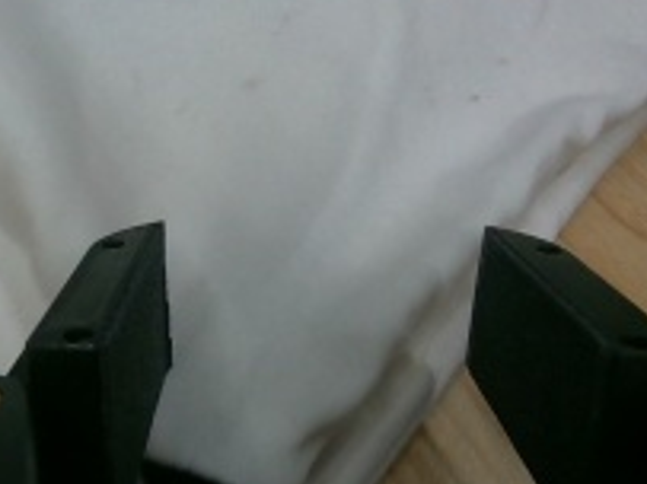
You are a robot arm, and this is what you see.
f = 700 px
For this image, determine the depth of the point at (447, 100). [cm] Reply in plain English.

Along the camera's viewing axis, the point at (447, 100) is 14.1 centimeters out.

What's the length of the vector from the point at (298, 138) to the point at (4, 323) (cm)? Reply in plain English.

The distance separating the point at (298, 138) and the point at (4, 323) is roughly 5.8 centimeters.

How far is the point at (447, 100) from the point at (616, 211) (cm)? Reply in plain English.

The straight-line distance between the point at (447, 100) and the point at (616, 211) is 4.5 centimeters.

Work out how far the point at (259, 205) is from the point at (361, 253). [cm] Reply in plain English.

The straight-line distance between the point at (259, 205) and the point at (361, 253) is 1.8 centimeters.

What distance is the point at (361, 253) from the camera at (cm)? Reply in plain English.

The point at (361, 253) has a depth from the camera of 11.0 centimeters.

